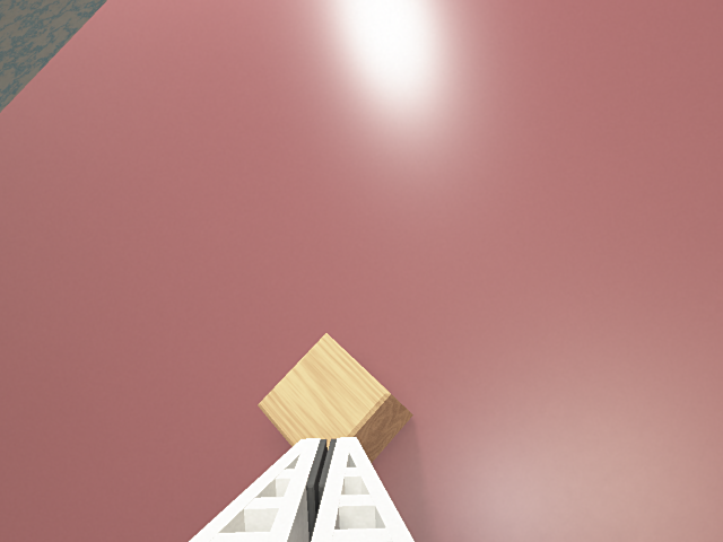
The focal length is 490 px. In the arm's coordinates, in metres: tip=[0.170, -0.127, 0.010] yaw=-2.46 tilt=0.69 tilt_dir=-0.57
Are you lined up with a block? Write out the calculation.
Block: at (334, 401)
Where the gripper would land if lowered vertically: (419, 495)
Error right in the image ≈ -0.023 m
Error up in the image ≈ 0.030 m
Image right, in the arm's axes = (cos(yaw), sin(yaw)) = (cos(-2.46), sin(-2.46)) = (-0.777, -0.630)
Image up, in the arm's axes = (-sin(yaw), cos(yaw)) = (0.630, -0.777)
Move = error right × image right + error up × image up = -0.023 × (-0.777, -0.630) + 0.030 × (0.630, -0.777) = (0.037, -0.009) m
Target = tip + move = (0.170, -0.127) + (0.037, -0.009) = (0.207, -0.136) m
Distance to move = √(0.037² + (-0.009)²) = 0.038 m
Lined up (within 0.02 m)? 0.038 ≥ 0.02, so no
